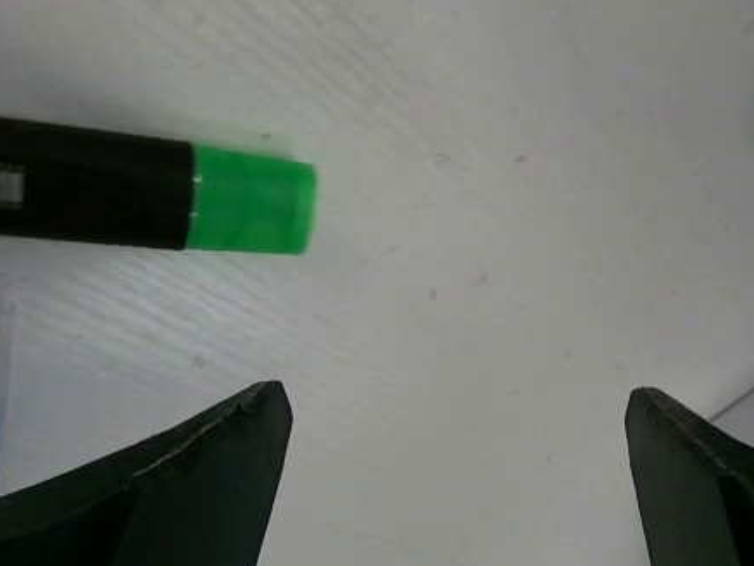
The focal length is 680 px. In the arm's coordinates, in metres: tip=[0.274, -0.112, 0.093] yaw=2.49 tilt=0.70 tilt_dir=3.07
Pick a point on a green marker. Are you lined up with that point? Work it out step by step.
Green marker: pixel (130, 197)
Where the gripper would land, going straight down: (315, 271)
Gap right in the picture ≈ -0.046 m
Gap up in the picture ≈ 0.038 m
Picture right, in the arm's axes = (cos(yaw), sin(yaw)) = (cos(2.49), sin(2.49)) = (-0.795, 0.606)
Picture up, in the arm's axes = (-sin(yaw), cos(yaw)) = (-0.606, -0.795)
Move = gap right × picture right + gap up × picture up = -0.046 × (-0.795, 0.606) + 0.038 × (-0.606, -0.795) = (0.014, -0.058) m
Goal = tip + move = (0.274, -0.112) + (0.014, -0.058) = (0.288, -0.170) m
Distance to move = √(0.014² + (-0.058)²) = 0.060 m
Lined up (within 0.02 m)? 0.060 ≥ 0.02, so no
